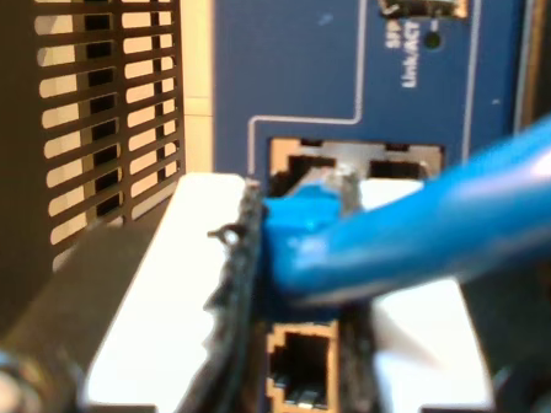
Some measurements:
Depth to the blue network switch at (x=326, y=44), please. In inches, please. The blue network switch at (x=326, y=44) is at a depth of 4.1 in.
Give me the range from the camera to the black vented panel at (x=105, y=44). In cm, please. The z-distance from the camera to the black vented panel at (x=105, y=44) is 40.4 cm.
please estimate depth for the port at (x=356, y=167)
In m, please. Measured from the camera, the port at (x=356, y=167) is 0.109 m away.
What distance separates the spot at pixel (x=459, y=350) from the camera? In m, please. The spot at pixel (x=459, y=350) has a depth from the camera of 0.071 m.
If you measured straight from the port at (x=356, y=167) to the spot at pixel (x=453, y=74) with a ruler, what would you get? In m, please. Straight-line distance, the port at (x=356, y=167) to the spot at pixel (x=453, y=74): 0.019 m.
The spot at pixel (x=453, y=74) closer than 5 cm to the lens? no
